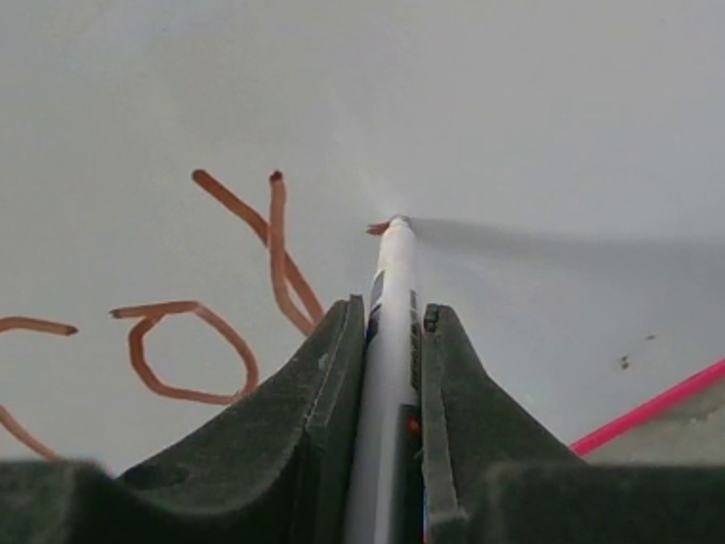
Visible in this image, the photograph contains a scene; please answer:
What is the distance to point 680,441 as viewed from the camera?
0.25 metres

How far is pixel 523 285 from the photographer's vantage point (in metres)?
0.20

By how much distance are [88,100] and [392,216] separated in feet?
0.22

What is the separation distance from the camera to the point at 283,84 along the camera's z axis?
0.560ft

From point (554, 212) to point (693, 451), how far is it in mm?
105

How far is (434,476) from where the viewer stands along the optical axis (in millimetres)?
77

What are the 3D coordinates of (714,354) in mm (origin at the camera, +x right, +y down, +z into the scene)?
(97, 23, 222)

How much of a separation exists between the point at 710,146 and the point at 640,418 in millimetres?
87

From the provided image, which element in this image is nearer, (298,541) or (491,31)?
(298,541)

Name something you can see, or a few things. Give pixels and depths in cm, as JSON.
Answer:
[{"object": "white marker", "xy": [392, 270], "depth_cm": 16.0}]

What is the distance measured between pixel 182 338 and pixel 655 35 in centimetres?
12.8

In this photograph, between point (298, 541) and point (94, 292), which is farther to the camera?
point (94, 292)

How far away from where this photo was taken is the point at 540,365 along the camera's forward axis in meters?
0.22

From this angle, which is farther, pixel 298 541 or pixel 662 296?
pixel 662 296

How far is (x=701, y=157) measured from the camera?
18.5cm

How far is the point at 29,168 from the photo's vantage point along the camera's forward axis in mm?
175

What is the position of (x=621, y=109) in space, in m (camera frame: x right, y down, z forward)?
(0.057, -0.036, 0.177)

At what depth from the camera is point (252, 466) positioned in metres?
0.08
